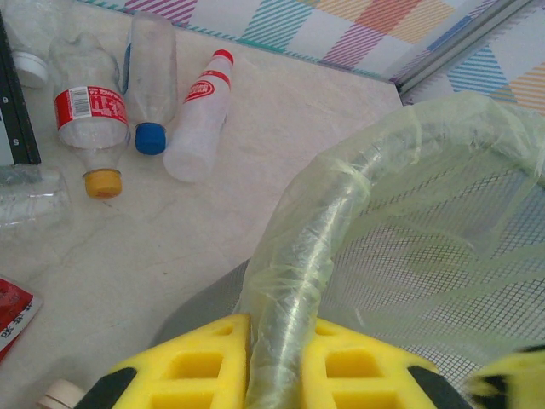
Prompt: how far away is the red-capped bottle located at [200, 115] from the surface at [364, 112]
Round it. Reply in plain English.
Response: Around 15in, point to point.

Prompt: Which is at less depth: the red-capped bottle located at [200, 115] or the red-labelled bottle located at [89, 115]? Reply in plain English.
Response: I'd say the red-labelled bottle.

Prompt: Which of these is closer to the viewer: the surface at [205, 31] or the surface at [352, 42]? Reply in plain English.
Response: It's the surface at [205, 31].

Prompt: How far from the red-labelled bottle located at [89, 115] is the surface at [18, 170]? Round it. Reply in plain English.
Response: The distance is about 3in.

